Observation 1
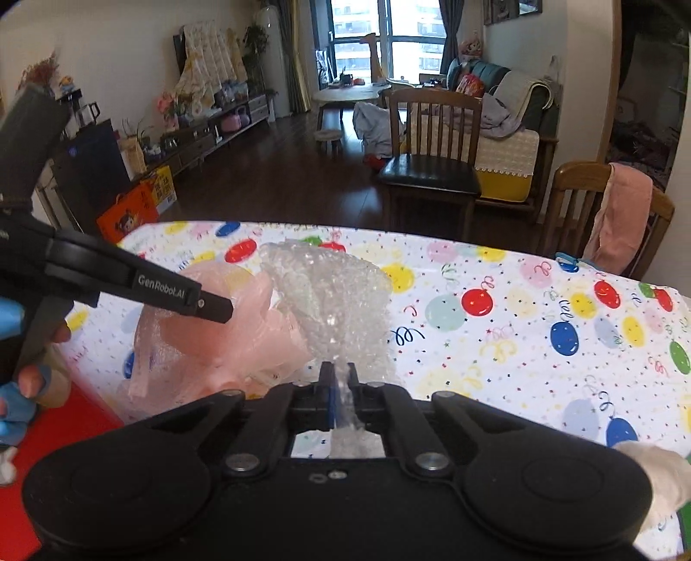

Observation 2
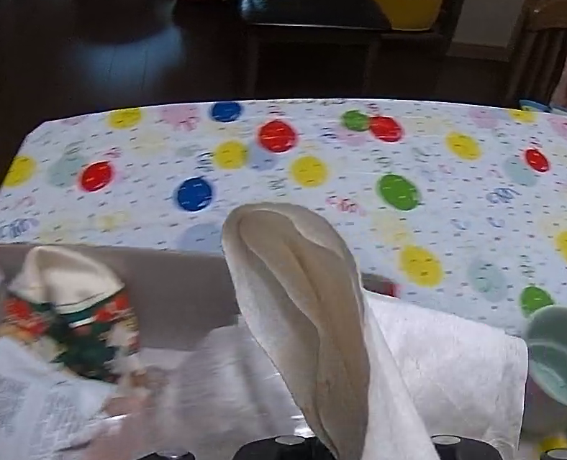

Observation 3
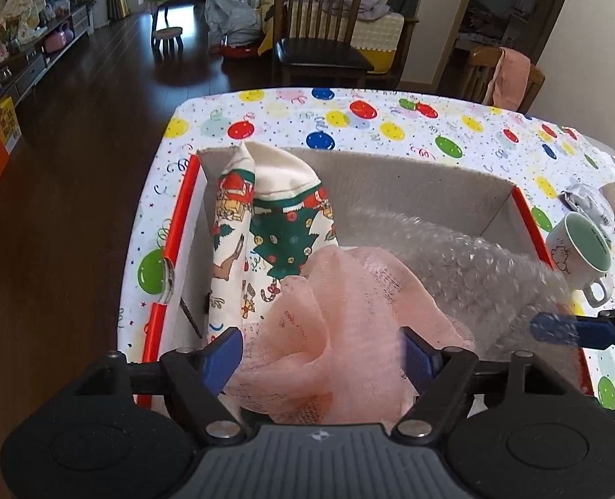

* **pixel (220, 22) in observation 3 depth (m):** 1.8
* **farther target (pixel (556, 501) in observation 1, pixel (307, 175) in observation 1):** pixel (307, 175) in observation 1
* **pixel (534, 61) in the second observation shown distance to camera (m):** 1.1
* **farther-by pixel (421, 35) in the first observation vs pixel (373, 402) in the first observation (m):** 3.1
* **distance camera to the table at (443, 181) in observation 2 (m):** 0.5
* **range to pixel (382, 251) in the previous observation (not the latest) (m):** 0.5
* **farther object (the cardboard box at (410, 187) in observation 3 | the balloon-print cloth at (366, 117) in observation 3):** balloon-print cloth
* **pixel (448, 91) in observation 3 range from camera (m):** 2.1
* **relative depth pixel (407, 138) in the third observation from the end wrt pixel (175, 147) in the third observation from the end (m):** -0.9
